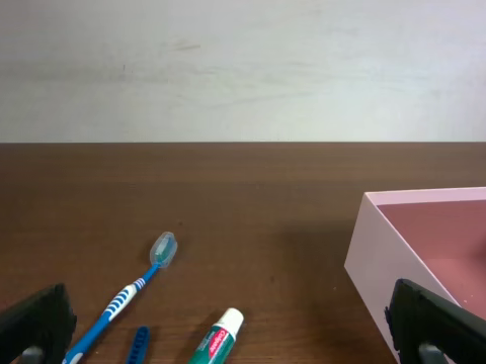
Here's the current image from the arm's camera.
1. The toothpaste tube located at x=227, y=327 remains still. In the picture, must the toothbrush located at x=164, y=249 travel down or up to get to it?
1) up
2) down
2)
2. Is the claw hovering to the left of the toothbrush located at x=164, y=249?
1) No
2) Yes
1)
3. Would the fingertips go beyond being level with the toothpaste tube located at x=227, y=327 if the gripper moved 0.07 m the way it points?
1) No
2) Yes
1)
